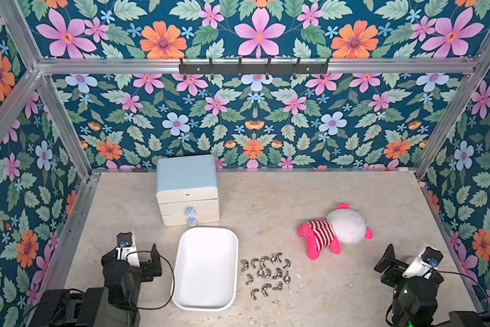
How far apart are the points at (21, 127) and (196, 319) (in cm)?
68.1
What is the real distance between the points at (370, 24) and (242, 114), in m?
0.420
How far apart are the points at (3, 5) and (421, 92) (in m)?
1.120
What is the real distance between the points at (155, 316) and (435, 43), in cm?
102.6
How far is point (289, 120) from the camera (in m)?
1.114
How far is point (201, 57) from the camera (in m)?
0.944
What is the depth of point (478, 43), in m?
0.918
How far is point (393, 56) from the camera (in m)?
0.950
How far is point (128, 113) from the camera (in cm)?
109.1
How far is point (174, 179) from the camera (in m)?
0.991
